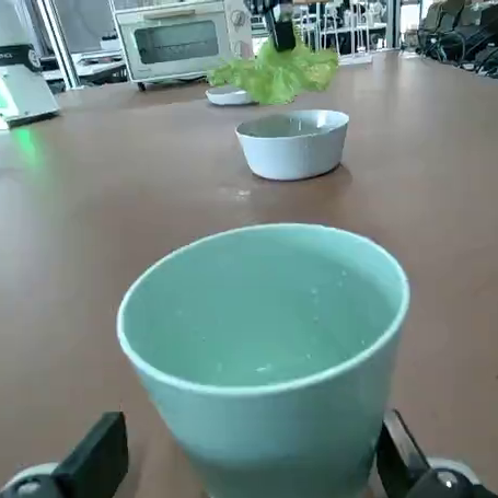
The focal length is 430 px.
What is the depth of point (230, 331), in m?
0.152
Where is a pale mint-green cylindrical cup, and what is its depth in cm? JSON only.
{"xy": [258, 334], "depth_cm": 15.6}
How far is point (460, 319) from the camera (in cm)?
21.9
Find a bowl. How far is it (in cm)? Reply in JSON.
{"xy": [292, 145], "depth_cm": 39.4}
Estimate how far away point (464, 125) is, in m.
0.540
